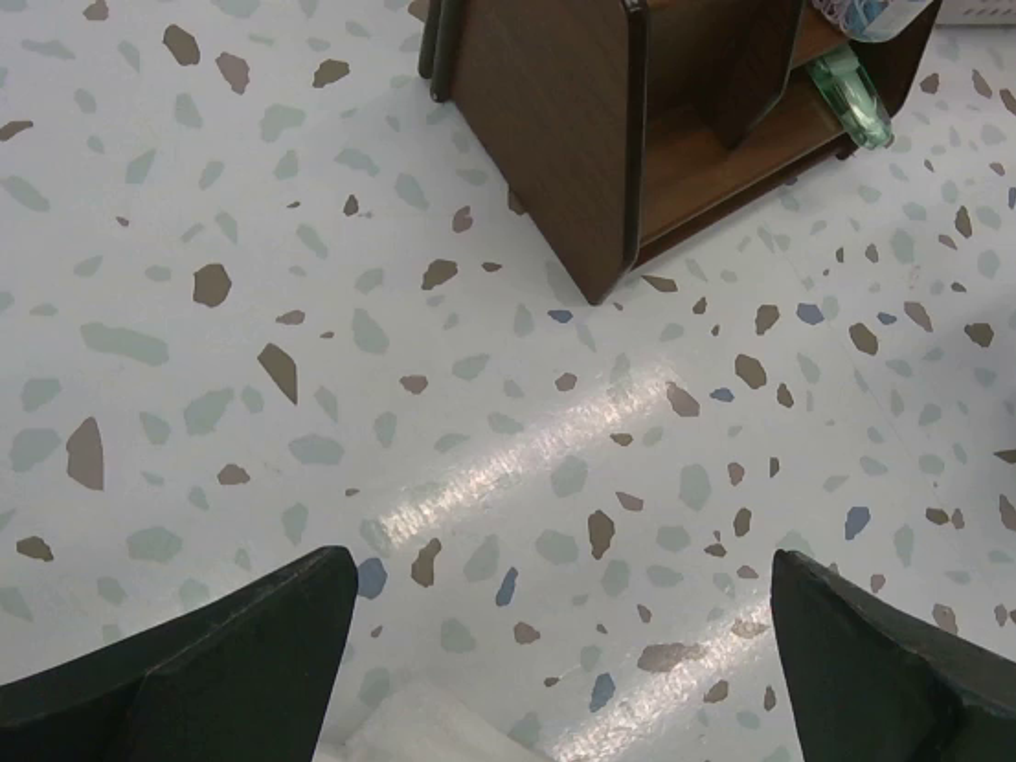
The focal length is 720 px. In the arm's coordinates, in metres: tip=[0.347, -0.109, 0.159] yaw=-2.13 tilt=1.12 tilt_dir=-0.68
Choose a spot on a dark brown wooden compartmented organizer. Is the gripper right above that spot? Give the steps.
Dark brown wooden compartmented organizer: pixel (634, 120)
Spot straight below the gripper: (484, 600)
Error right in the image: about 0.032 m
Error up in the image: about 0.154 m
Image right, in the arm's axes = (cos(yaw), sin(yaw)) = (cos(-2.13), sin(-2.13)) = (-0.531, -0.848)
Image up, in the arm's axes = (-sin(yaw), cos(yaw)) = (0.848, -0.531)
Move = error right * image right + error up * image up = 0.032 * (-0.531, -0.848) + 0.154 * (0.848, -0.531) = (0.114, -0.109) m
Target = tip + move = (0.347, -0.109) + (0.114, -0.109) = (0.461, -0.218) m
Distance to move = sqrt(0.114^2 + (-0.109)^2) = 0.158 m
Lined up (within 0.02 m)? 0.158 >= 0.02, so no
